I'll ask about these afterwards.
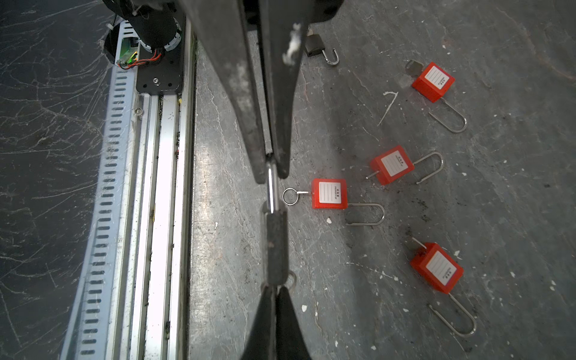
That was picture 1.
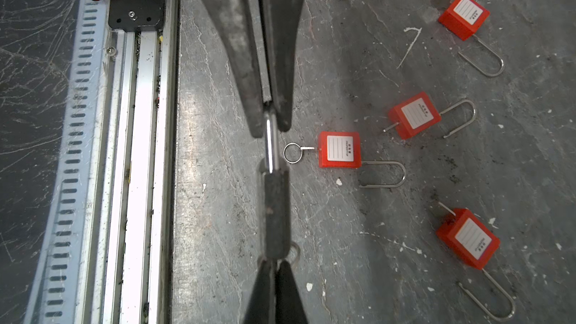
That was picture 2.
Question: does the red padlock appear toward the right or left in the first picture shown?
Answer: right

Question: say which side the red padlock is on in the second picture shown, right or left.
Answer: right

